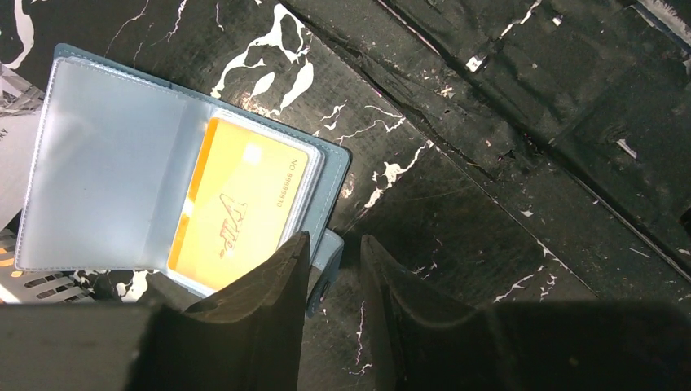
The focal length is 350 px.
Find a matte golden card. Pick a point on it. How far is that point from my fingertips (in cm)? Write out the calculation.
Where the fingertips would meet: at (333, 241), depth: about 14.9 cm
Matte golden card: at (250, 167), depth: about 17.3 cm
Forward = object depth - fingertip depth = 17.3 - 14.9 = 2.4 cm
Right of the fingertips: about -4.1 cm
Down from the fingertips: about -3.3 cm
Straight-line distance = sqrt(forward^2 + right^2 + down^2) = sqrt(2.4^2 + (-4.1)^2 + (-3.3)^2) = 5.8 cm
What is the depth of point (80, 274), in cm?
21.7
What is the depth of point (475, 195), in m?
0.166
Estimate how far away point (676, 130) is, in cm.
15.0
